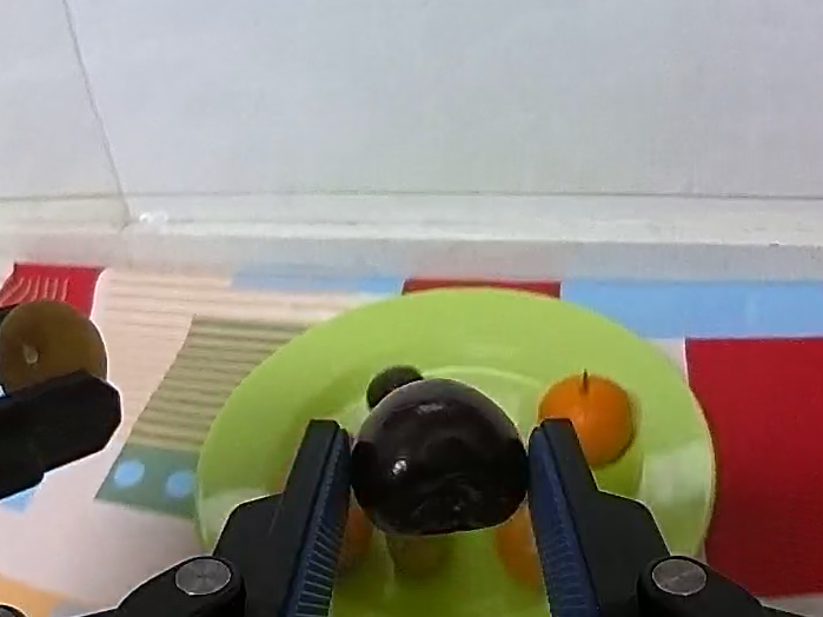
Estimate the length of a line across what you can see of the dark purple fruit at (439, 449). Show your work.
Real span ≈ 2.7 cm
Opposite edges: (439, 378), (439, 537)
Apparent span = 537 - 378 = 159 px
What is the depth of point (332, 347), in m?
0.356
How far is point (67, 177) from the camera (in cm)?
42.8
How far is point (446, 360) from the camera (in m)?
0.352
